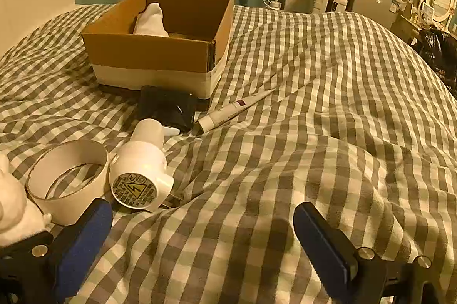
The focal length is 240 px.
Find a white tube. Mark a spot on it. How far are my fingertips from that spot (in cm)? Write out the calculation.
Where the fingertips would meet: pixel (205, 201), depth ≈ 12.9 cm
White tube: pixel (226, 112), depth ≈ 30.8 cm
Forward = object depth - fingertip depth = 30.8 - 12.9 = 17.9 cm
Right of the fingertips ≈ 2.8 cm
Down from the fingertips ≈ -6.7 cm
Total distance = √(forward² + right² + down²) = √(17.9² + 2.8² + (-6.7)²) = 19.3 cm
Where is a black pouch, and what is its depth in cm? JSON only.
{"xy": [168, 109], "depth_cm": 28.8}
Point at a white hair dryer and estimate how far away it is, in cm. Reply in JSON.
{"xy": [142, 169], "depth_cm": 16.2}
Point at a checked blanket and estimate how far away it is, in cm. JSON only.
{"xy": [320, 166], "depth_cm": 14.9}
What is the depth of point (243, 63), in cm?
39.5
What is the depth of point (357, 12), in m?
1.427
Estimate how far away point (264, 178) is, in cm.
15.8
